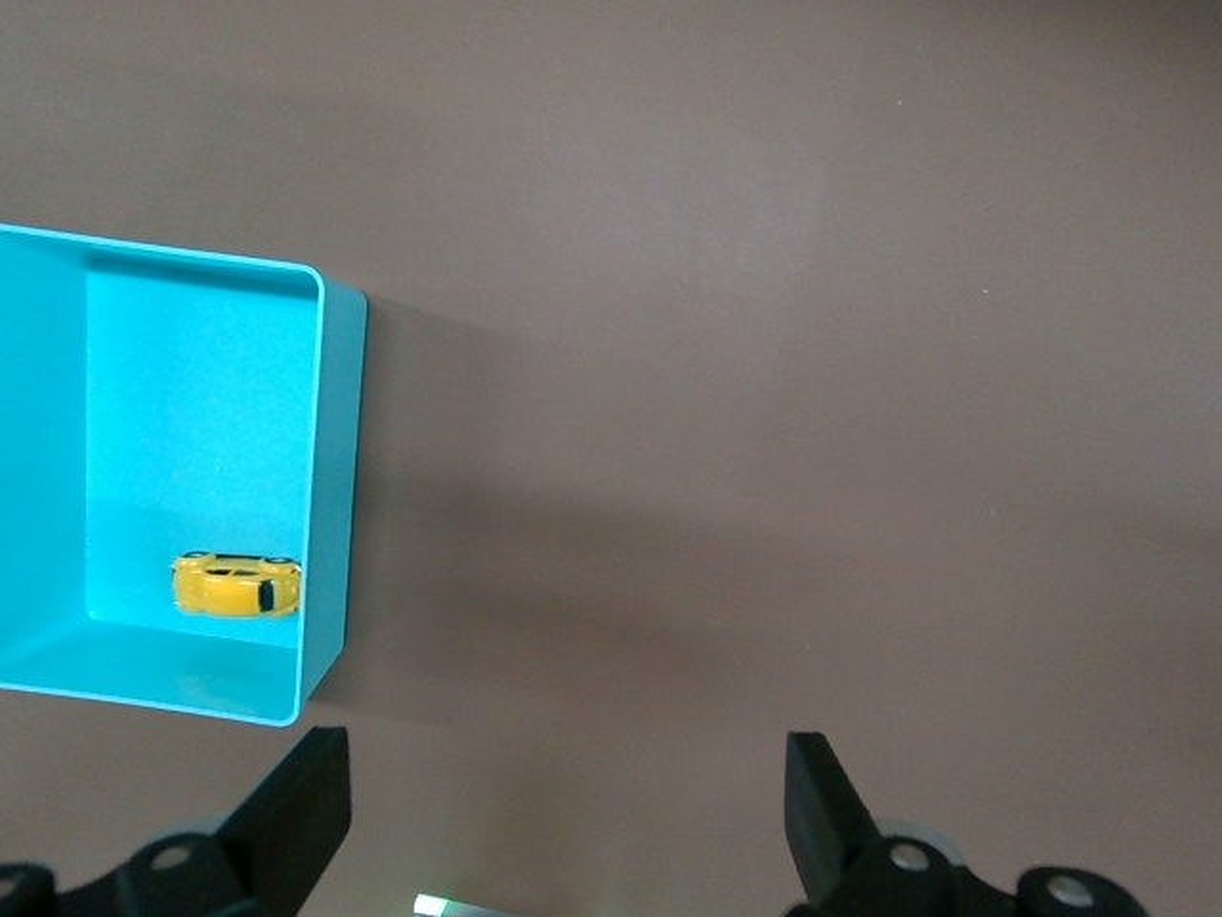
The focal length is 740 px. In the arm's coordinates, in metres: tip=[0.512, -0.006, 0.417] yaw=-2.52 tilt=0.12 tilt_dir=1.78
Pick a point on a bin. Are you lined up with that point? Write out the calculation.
Bin: at (327, 480)
Going straight down, the gripper lands at: (629, 442)
Gap right in the image ≈ -0.211 m
Gap up in the image ≈ -0.014 m
Image right, in the arm's axes = (cos(yaw), sin(yaw)) = (cos(-2.52), sin(-2.52)) = (-0.813, -0.582)
Image up, in the arm's axes = (-sin(yaw), cos(yaw)) = (0.582, -0.813)
Move = gap right × image right + gap up × image up = -0.211 × (-0.813, -0.582) + (-0.014) × (0.582, -0.813) = (0.163, 0.134) m
Goal = tip + move = (0.512, -0.006) + (0.163, 0.134) = (0.675, 0.128) m
Length of the move = √(0.163² + 0.134²) = 0.211 m
Lined up (within 0.02 m)? 0.211 ≥ 0.02, so no
